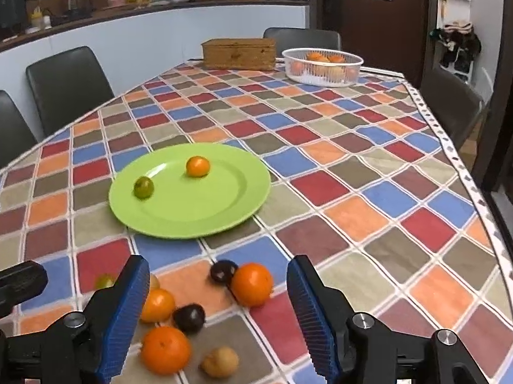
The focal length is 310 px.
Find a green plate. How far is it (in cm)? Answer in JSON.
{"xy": [214, 214], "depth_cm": 37.6}
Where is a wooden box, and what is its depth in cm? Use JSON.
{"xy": [239, 54], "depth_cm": 99.7}
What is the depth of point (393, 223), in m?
0.343
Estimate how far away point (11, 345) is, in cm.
6.5
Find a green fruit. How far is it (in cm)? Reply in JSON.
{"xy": [143, 188], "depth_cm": 40.1}
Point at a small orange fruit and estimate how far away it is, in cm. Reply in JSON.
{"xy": [198, 166], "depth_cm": 43.7}
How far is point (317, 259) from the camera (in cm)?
31.1
